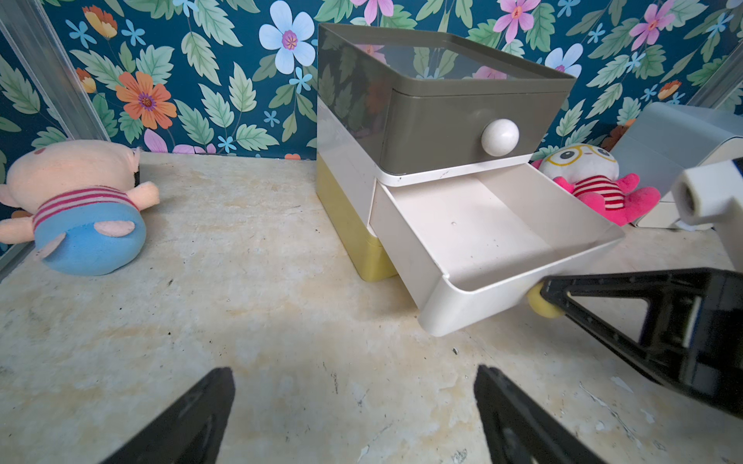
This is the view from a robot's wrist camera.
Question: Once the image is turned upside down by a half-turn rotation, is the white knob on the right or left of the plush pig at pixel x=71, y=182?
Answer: Left

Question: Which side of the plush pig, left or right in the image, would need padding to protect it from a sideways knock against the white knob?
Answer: Right

